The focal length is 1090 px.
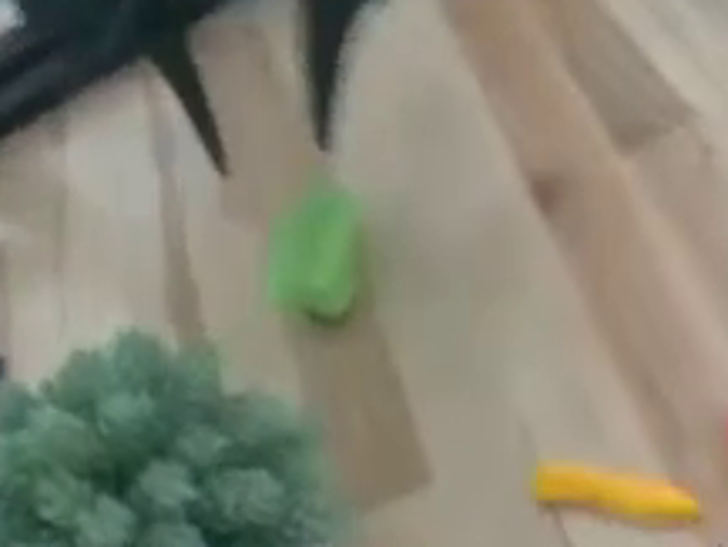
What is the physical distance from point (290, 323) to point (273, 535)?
0.641 feet

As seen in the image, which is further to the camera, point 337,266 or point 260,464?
point 337,266

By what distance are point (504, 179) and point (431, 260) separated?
0.05m

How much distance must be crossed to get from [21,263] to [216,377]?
33.2cm

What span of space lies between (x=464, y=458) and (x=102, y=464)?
0.513ft

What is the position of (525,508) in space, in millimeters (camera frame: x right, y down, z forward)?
(63, 92, 417)

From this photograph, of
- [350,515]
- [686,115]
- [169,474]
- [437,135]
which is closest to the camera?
[169,474]

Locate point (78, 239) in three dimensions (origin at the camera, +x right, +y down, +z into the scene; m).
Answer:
(-0.165, -0.018, 0.661)

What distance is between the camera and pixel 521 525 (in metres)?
0.41

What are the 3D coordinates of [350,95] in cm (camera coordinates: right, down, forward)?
(-0.6, -9.6, 62.2)

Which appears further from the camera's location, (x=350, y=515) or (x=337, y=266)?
(x=337, y=266)

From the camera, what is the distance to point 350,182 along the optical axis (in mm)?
578

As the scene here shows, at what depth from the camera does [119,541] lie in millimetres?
334

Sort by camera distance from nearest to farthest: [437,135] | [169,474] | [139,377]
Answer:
[169,474] < [139,377] < [437,135]

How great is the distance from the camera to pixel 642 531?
388 mm

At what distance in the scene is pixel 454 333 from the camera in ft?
1.60

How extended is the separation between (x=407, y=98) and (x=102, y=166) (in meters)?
0.21

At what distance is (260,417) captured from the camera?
14.51 inches

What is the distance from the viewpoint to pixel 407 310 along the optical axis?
509mm

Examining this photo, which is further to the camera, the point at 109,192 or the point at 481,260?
the point at 109,192

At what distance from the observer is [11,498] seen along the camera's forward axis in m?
0.35

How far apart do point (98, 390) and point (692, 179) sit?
0.872ft

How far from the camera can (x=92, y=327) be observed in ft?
1.99
